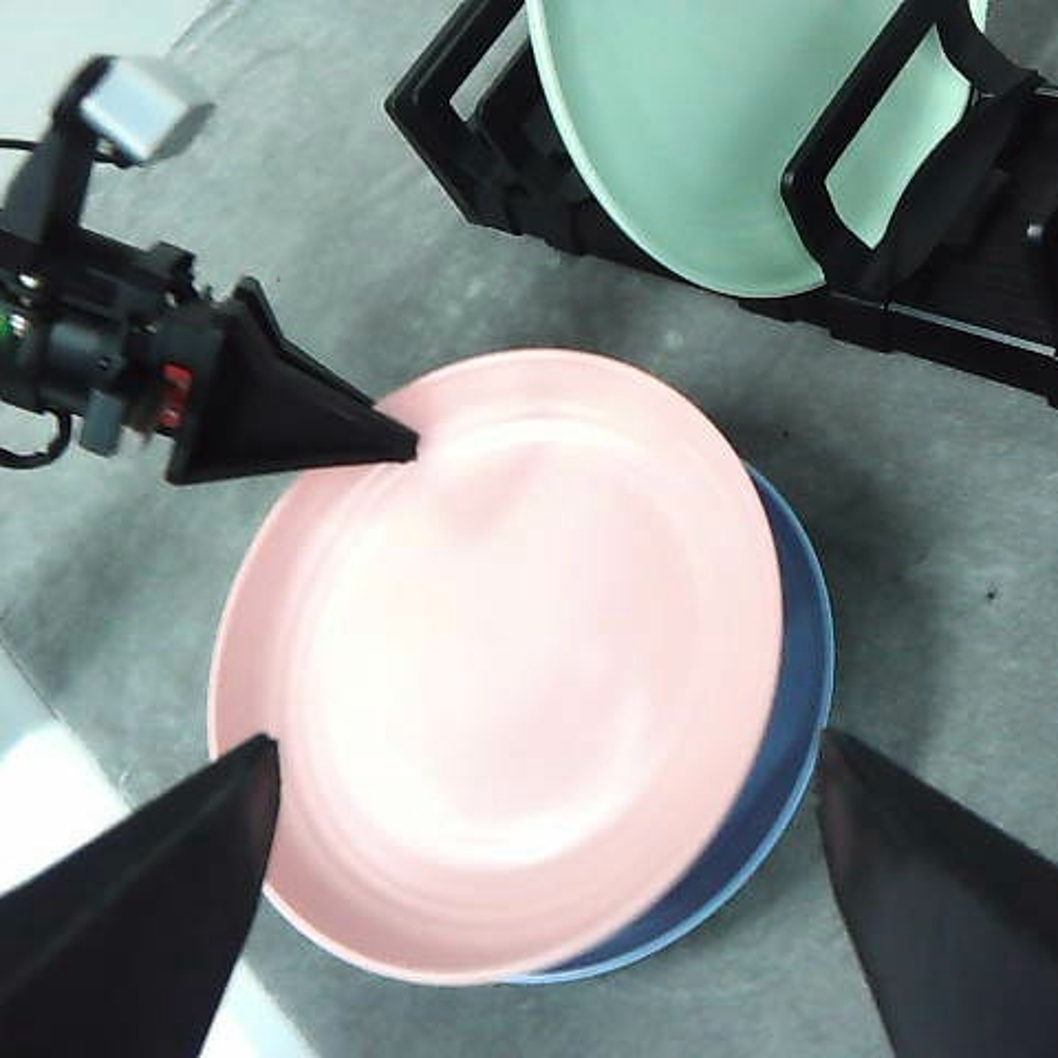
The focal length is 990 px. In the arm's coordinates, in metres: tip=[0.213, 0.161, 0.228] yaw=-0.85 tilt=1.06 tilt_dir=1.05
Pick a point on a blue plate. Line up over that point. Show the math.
Blue plate: at (783, 765)
Going straight down, the gripper lands at: (911, 1015)
Offset right in the image ≈ -0.019 m
Offset up in the image ≈ 0.066 m
Image right, in the arm's axes = (cos(yaw), sin(yaw)) = (cos(-0.85), sin(-0.85)) = (0.660, -0.751)
Image up, in the arm's axes = (-sin(yaw), cos(yaw)) = (0.751, 0.660)
Move = offset right * image right + offset up * image up = -0.019 * (0.660, -0.751) + 0.066 * (0.751, 0.660) = (0.037, 0.058) m
New position = tip + move = (0.213, 0.161) + (0.037, 0.058) = (0.250, 0.219) m
Length of the move = sqrt(0.037^2 + 0.058^2) = 0.069 m
Already lined up (within 0.02 m)? 0.069 >= 0.02, so no
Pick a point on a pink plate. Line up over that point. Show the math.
Pink plate: at (505, 644)
Going straight down, the gripper lands at: (911, 1015)
Offset right in the image ≈ -0.100 m
Offset up in the image ≈ 0.113 m
Image right, in the arm's axes = (cos(yaw), sin(yaw)) = (cos(-0.85), sin(-0.85)) = (0.660, -0.751)
Image up, in the arm's axes = (-sin(yaw), cos(yaw)) = (0.751, 0.660)
Move = offset right * image right + offset up * image up = -0.100 * (0.660, -0.751) + 0.113 * (0.751, 0.660) = (0.019, 0.150) m
New position = tip + move = (0.213, 0.161) + (0.019, 0.150) = (0.232, 0.311) m
Length of the move = sqrt(0.019^2 + 0.150^2) = 0.151 m
Already lined up (within 0.02 m)? 0.151 >= 0.02, so no
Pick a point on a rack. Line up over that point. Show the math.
Rack: at (1052, 254)
Going straight down, the gripper lands at: (911, 1015)
Offset right in the image ≈ 0.090 m
Offset up in the image ≈ 0.180 m
Image right, in the arm's axes = (cos(yaw), sin(yaw)) = (cos(-0.85), sin(-0.85)) = (0.660, -0.751)
Image up, in the arm's axes = (-sin(yaw), cos(yaw)) = (0.751, 0.660)
Move = offset right * image right + offset up * image up = 0.090 * (0.660, -0.751) + 0.180 * (0.751, 0.660) = (0.195, 0.051) m
New position = tip + move = (0.213, 0.161) + (0.195, 0.051) = (0.408, 0.212) m
Length of the move = sqrt(0.195^2 + 0.051^2) = 0.202 m
Already lined up (within 0.02 m)? 0.202 >= 0.02, so no
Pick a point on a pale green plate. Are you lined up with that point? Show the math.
Pale green plate: at (686, 100)
Going straight down, the gripper lands at: (911, 1015)
Offset right in the image ≈ 0.002 m
Offset up in the image ≈ 0.267 m
Image right, in the arm's axes = (cos(yaw), sin(yaw)) = (cos(-0.85), sin(-0.85)) = (0.660, -0.751)
Image up, in the arm's axes = (-sin(yaw), cos(yaw)) = (0.751, 0.660)
Move = offset right * image right + offset up * image up = 0.002 * (0.660, -0.751) + 0.267 * (0.751, 0.660) = (0.202, 0.175) m
New position = tip + move = (0.213, 0.161) + (0.202, 0.175) = (0.415, 0.336) m
Length of the move = sqrt(0.202^2 + 0.175^2) = 0.267 m
Lined up (within 0.02 m)? 0.267 >= 0.02, so no
